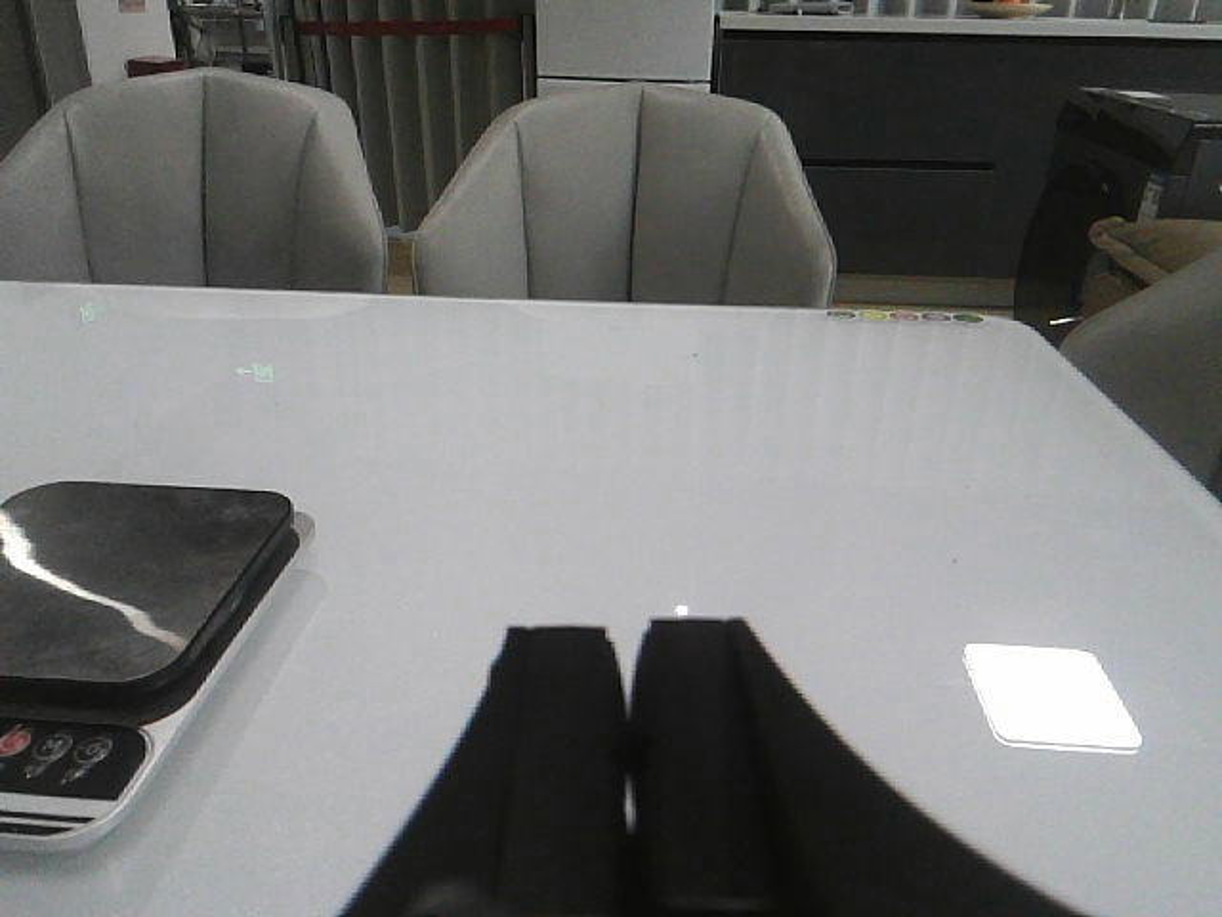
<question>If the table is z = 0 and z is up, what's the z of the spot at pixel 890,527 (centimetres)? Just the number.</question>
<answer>0.0</answer>
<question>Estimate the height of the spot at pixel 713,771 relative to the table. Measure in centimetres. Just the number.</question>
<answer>19.4</answer>
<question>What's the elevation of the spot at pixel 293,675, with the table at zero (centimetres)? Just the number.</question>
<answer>0.0</answer>
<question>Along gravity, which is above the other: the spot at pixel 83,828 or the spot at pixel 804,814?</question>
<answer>spot at pixel 804,814</answer>
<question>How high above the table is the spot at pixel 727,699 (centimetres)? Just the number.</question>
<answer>19.2</answer>
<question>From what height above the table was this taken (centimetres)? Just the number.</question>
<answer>26.2</answer>
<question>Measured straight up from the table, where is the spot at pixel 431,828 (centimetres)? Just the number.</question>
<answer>19.8</answer>
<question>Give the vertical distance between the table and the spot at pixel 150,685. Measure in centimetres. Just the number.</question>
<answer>3.3</answer>
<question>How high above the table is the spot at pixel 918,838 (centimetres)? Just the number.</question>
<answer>20.2</answer>
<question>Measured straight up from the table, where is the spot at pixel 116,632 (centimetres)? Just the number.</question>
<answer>3.8</answer>
